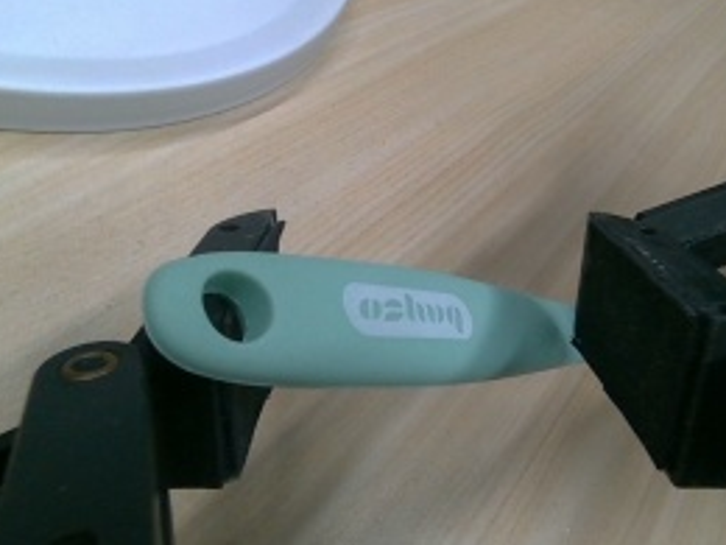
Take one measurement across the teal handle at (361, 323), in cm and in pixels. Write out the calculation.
Actual span ~ 1.6 cm
Edge pixels: (361, 264), (361, 384)
Apparent span = 384 - 264 = 120 px
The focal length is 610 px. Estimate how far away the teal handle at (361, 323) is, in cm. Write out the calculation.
Depth = focal length * actual span / apparent span = 610 * 1.6 / 120 = 8.1 cm
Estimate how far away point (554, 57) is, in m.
0.26
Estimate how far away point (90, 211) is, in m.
0.13
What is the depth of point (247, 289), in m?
0.07
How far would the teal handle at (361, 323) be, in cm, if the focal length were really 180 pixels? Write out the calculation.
Depth = focal length * actual span / apparent span = 180 * 1.6 / 120 = 2.4 cm
